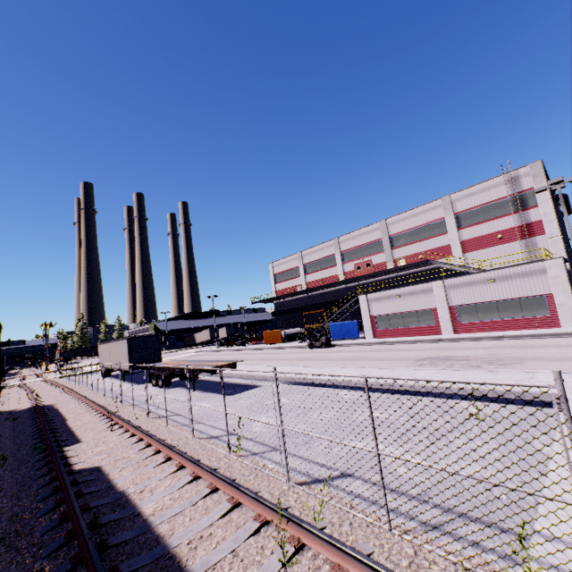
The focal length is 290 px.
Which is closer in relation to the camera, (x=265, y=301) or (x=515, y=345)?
(x=515, y=345)

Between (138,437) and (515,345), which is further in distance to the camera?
(515,345)

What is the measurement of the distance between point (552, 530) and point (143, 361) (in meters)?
26.2

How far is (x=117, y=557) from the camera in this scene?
4.04 metres

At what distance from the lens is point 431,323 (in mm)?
27109

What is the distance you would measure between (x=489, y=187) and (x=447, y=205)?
4140 millimetres

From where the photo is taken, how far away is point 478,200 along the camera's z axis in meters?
30.9

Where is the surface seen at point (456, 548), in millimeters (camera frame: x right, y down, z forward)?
(2116, 3260, 3555)

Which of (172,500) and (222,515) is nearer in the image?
(222,515)

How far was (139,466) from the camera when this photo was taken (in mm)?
6977

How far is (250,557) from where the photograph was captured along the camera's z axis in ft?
12.2

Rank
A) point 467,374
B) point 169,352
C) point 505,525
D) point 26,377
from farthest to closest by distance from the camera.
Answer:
point 169,352 → point 26,377 → point 467,374 → point 505,525

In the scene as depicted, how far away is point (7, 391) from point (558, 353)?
4345cm

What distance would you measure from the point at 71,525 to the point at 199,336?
75610 millimetres

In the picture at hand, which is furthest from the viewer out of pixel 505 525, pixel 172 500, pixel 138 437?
pixel 138 437

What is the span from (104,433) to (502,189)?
3768 cm

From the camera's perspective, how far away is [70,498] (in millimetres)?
5379

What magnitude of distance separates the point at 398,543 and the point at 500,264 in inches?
1309

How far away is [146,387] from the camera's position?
11.5 m

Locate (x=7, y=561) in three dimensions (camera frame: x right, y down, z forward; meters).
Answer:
(-4.26, 4.22, 4.38)

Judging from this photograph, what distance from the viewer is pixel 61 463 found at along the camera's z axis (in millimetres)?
7129

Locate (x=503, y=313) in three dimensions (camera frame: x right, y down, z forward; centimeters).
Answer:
(1755, 220, 2306)

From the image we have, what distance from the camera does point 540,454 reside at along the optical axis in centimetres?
589
